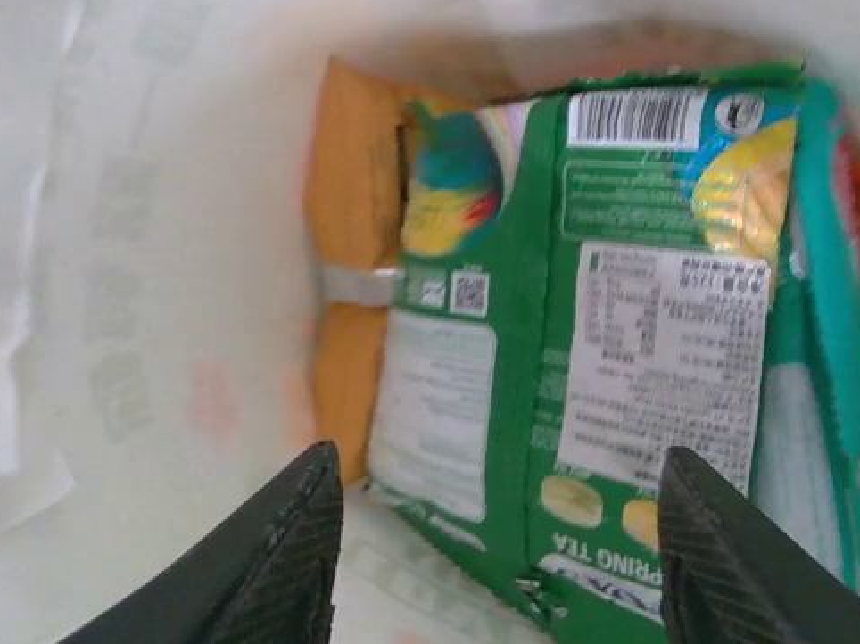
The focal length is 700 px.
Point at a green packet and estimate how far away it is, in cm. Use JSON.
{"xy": [595, 247], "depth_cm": 18.4}
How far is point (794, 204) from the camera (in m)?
0.166
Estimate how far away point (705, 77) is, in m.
0.180
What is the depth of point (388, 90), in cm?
23.5
